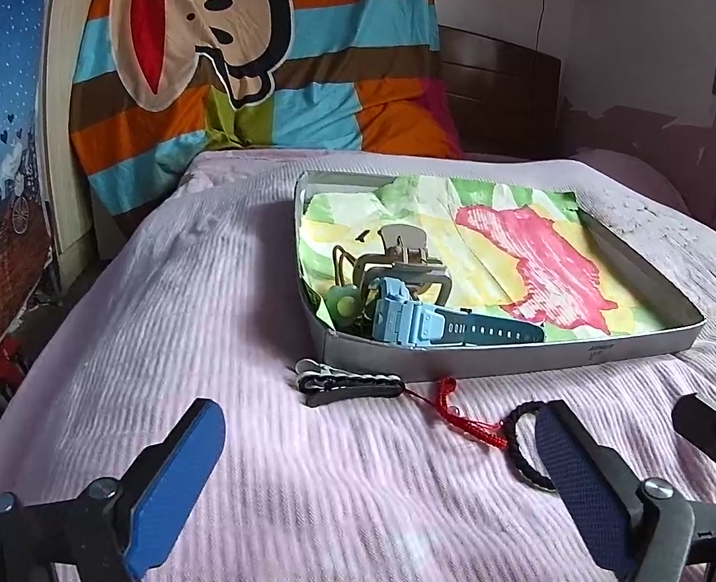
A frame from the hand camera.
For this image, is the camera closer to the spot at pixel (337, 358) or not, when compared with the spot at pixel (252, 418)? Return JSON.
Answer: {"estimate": false}
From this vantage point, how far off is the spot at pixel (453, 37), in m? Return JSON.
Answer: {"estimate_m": 1.427}
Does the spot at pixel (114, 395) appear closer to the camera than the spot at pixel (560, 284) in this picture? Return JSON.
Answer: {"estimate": true}
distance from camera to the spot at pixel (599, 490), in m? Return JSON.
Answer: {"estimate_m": 0.065}
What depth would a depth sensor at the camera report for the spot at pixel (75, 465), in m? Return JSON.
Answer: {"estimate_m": 0.125}
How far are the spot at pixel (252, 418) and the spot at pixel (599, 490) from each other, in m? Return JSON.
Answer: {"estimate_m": 0.139}
